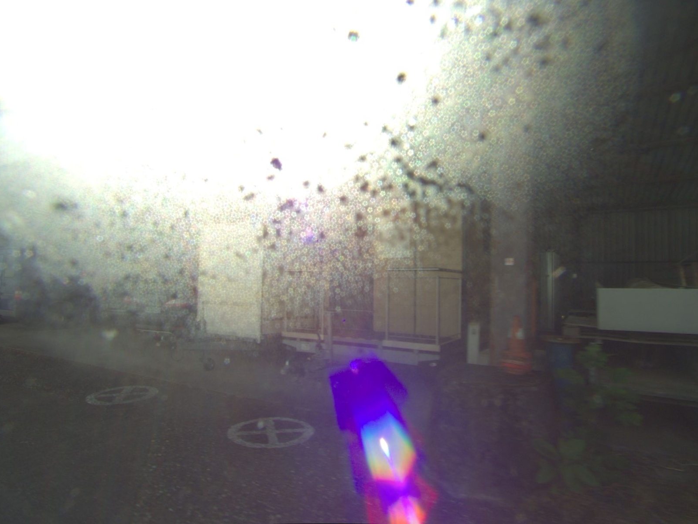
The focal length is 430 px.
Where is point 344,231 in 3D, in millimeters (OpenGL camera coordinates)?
(-78, 499, -7277)

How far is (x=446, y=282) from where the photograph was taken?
20.4 feet

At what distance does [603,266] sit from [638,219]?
1861mm

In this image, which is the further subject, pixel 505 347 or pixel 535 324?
pixel 505 347

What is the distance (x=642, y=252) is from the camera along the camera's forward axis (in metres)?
15.5

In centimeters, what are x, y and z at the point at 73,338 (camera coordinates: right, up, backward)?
(-663, -176, -994)

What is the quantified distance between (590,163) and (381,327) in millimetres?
8977

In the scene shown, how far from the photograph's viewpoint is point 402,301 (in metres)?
6.60

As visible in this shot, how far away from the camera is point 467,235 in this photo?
6175mm

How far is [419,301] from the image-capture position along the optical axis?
21.3ft

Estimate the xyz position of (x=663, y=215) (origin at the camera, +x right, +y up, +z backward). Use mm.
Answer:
(10712, 1527, -15284)

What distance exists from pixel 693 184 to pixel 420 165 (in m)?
11.8

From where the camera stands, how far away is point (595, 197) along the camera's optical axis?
1507cm

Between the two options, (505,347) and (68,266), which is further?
(68,266)

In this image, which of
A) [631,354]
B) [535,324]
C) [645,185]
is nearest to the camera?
[535,324]

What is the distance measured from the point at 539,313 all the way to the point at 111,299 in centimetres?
1064

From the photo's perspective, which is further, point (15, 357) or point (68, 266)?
point (68, 266)

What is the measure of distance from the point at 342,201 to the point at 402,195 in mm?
1095

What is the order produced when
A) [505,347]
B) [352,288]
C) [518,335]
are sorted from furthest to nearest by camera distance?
[505,347] > [352,288] > [518,335]

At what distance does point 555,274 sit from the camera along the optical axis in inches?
530

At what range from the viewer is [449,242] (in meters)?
6.29

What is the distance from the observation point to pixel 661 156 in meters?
11.5

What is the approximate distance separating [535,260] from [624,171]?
10.9m
